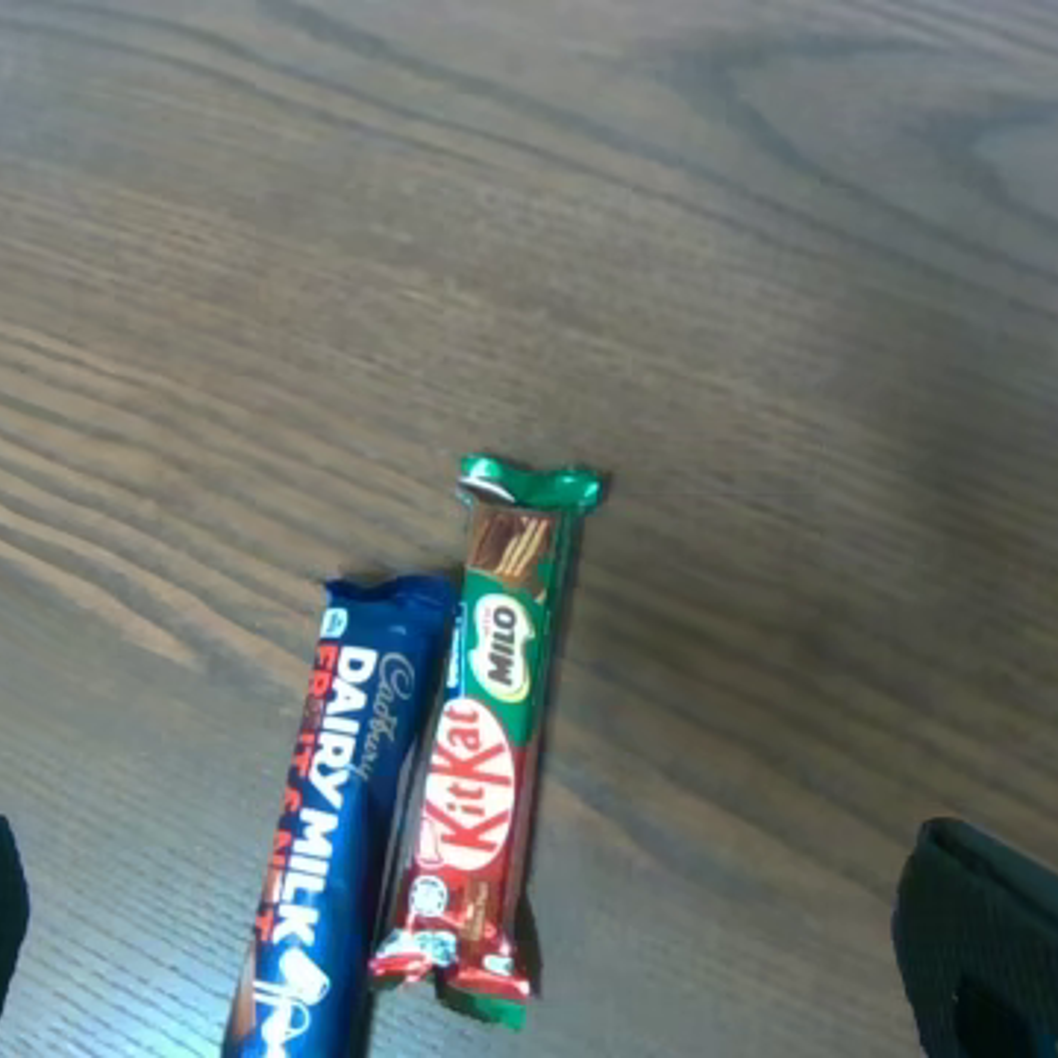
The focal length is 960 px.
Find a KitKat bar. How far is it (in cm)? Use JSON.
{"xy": [448, 944], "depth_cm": 22.8}
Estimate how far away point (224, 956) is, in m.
0.25
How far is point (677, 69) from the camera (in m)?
0.33
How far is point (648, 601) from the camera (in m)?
0.27
